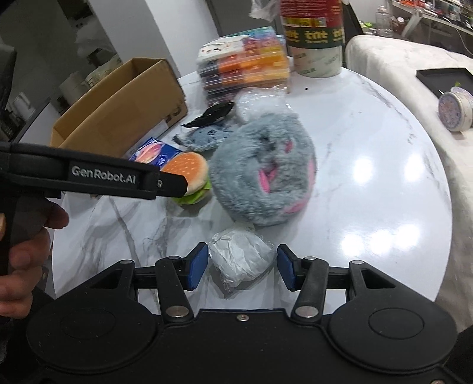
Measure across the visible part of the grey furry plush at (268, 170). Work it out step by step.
Physical size: about 7.8 cm
Edges: (219, 201), (312, 143)
Size in pixels = sqrt((312 - 219)^2 + (201 - 143)^2) = 110 px
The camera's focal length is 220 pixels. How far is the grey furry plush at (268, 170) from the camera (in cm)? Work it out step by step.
Depth = focal length * physical size / size in pixels = 220 * 7.8 / 110 = 15.6 cm
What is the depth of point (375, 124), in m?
0.217
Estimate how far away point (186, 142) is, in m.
0.245
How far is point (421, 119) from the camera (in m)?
0.514
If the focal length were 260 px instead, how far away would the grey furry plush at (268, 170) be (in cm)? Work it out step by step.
Depth = focal length * physical size / size in pixels = 260 * 7.8 / 110 = 18.4 cm
